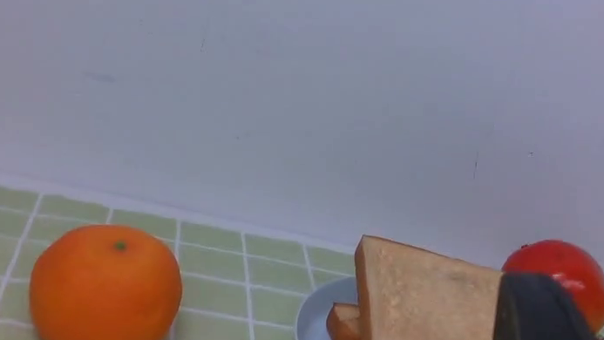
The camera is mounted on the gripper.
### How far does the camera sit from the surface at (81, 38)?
53.3 centimetres

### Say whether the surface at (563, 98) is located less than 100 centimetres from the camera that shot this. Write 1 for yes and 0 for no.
1

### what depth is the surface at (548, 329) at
9.4 centimetres

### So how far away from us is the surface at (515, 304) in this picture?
10.1 centimetres

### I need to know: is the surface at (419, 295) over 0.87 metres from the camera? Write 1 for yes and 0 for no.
0

